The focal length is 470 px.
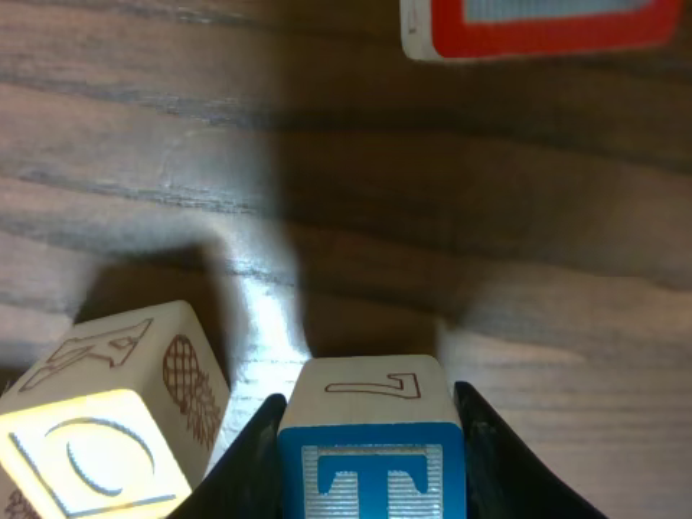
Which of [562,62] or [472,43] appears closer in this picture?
[472,43]

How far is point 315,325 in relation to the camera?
10.7cm

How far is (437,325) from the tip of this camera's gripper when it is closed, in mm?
29

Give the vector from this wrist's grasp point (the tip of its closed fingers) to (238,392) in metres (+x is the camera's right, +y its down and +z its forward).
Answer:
(-0.028, -0.002, 0.019)

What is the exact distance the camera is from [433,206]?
0.313ft

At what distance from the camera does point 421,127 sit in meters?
0.089

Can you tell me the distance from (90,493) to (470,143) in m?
0.097

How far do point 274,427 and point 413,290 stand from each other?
0.042 m

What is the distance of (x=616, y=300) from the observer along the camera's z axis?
0.342 feet

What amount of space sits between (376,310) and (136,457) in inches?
2.14

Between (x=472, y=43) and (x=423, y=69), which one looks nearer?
(x=472, y=43)

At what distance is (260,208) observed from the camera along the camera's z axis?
3.76 inches

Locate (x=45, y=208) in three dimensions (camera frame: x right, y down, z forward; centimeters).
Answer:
(-6.1, -1.0, 9.6)

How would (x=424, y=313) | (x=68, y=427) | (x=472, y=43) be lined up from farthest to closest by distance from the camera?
1. (x=424, y=313)
2. (x=68, y=427)
3. (x=472, y=43)

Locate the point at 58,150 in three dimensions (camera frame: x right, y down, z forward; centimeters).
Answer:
(-5.5, -2.1, 9.1)

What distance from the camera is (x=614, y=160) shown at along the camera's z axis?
0.092 metres

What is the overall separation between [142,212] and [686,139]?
0.110 metres

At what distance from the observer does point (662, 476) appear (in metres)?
0.126

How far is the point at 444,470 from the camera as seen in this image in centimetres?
7.4

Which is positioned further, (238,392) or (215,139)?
(238,392)

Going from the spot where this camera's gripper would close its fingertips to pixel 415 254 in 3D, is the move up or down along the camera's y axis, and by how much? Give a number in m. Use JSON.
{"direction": "up", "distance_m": 0.035}

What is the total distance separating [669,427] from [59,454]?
140mm

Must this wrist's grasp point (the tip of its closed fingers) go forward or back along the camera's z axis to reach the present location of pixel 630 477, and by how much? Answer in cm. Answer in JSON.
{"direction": "forward", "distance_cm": 3.1}

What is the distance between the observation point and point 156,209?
0.096 m

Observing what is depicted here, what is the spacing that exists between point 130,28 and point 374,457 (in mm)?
84

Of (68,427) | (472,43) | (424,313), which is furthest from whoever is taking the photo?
(424,313)

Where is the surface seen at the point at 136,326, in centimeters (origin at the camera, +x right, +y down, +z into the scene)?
(-4.3, 1.4, 9.7)
